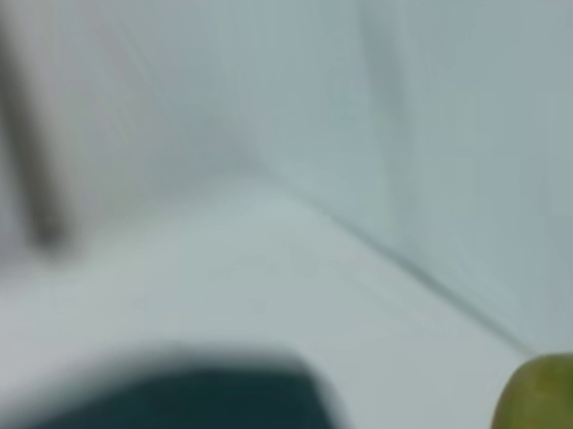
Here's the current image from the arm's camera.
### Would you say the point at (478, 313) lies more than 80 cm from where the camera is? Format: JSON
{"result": false}

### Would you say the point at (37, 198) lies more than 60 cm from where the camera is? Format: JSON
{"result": true}

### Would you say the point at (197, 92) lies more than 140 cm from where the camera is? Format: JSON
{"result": false}

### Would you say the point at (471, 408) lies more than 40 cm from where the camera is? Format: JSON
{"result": true}

